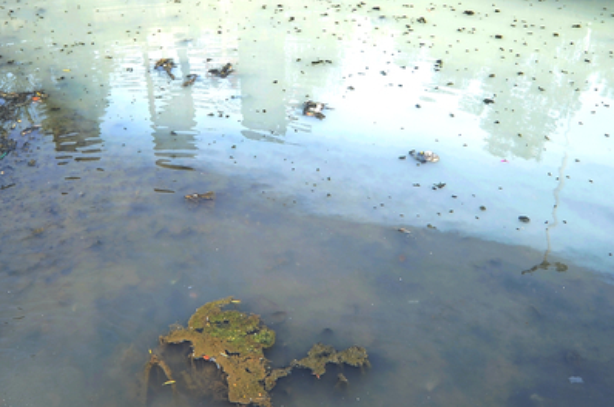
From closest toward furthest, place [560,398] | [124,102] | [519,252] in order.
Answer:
[560,398]
[519,252]
[124,102]

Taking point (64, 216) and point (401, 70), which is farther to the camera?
point (401, 70)

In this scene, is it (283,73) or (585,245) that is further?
(283,73)

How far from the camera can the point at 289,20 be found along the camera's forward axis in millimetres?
6764

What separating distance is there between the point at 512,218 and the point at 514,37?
8.57 feet

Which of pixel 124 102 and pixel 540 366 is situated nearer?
pixel 540 366

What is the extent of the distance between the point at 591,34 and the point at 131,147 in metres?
4.21

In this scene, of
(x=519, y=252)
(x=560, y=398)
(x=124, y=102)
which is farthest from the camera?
(x=124, y=102)

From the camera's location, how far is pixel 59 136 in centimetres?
511

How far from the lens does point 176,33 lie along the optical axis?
21.6 ft

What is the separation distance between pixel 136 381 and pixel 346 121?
2.62m

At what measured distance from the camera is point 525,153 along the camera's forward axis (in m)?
4.98

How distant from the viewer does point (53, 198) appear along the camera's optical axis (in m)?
4.49

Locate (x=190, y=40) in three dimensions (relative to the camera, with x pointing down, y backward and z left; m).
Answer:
(-1.51, -6.44, 1.08)

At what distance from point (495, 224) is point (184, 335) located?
195cm

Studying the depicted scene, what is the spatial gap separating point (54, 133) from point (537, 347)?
3.51 m

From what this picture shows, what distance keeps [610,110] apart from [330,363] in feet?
10.5

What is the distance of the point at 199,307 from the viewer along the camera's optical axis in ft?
12.4

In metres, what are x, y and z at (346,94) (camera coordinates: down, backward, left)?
(-0.86, -5.59, -0.30)

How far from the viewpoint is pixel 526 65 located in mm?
5944

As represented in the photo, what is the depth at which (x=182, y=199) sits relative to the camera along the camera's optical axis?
4.54m

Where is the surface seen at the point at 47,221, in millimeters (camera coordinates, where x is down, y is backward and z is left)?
(97, -4311, 1570)

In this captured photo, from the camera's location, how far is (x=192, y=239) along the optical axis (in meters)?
4.21
